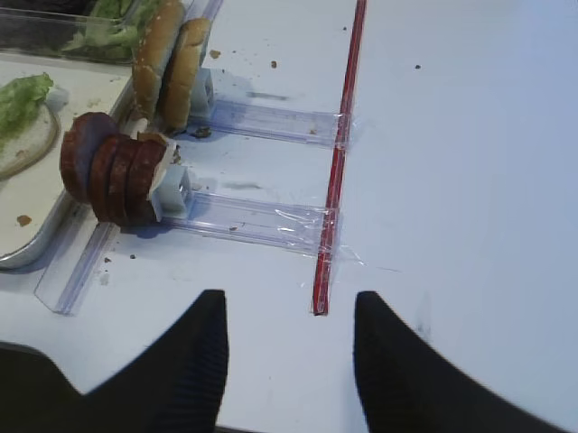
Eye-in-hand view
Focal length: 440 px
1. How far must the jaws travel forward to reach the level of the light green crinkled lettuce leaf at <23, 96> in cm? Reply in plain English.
The forward distance from the fingertips along the tool axis to the light green crinkled lettuce leaf at <23, 96> is 27.8 cm.
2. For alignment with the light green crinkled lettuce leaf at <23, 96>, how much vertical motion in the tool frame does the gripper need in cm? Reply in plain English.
Looking through the wrist camera, the vertical separation between the gripper's forward line and the light green crinkled lettuce leaf at <23, 96> is 2.0 cm up.
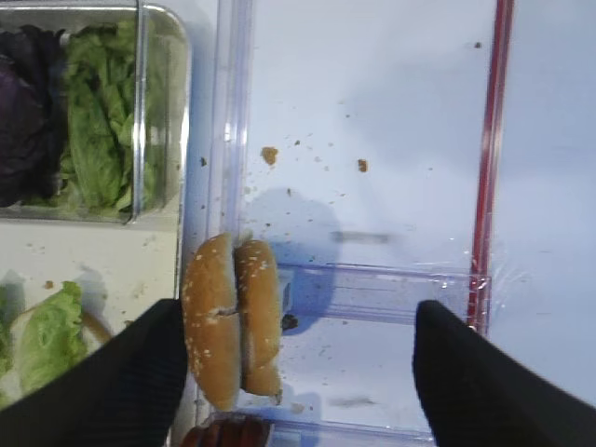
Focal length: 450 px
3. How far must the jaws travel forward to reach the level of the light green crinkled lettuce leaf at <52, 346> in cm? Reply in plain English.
The forward distance from the fingertips along the tool axis to the light green crinkled lettuce leaf at <52, 346> is 14.4 cm.
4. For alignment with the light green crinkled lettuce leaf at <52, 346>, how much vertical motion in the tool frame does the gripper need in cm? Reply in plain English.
Looking through the wrist camera, the vertical separation between the gripper's forward line and the light green crinkled lettuce leaf at <52, 346> is 11.7 cm down.
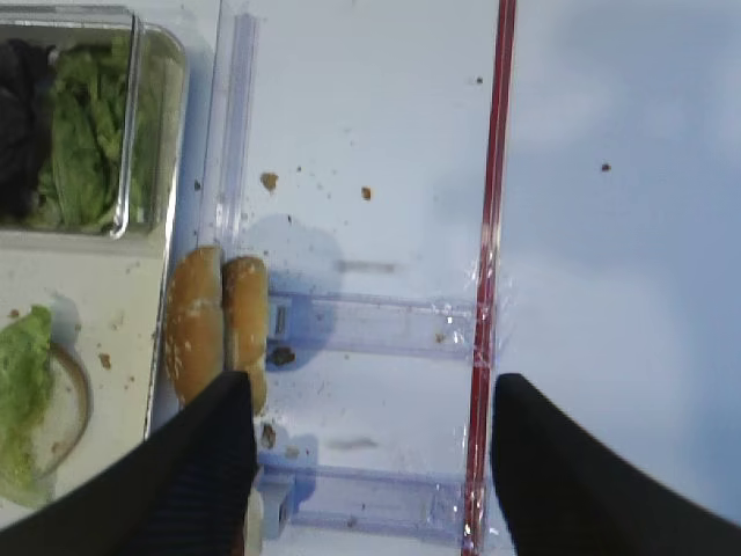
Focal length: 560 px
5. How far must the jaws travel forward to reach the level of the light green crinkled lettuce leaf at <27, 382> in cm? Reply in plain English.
The forward distance from the fingertips along the tool axis to the light green crinkled lettuce leaf at <27, 382> is 18.5 cm.
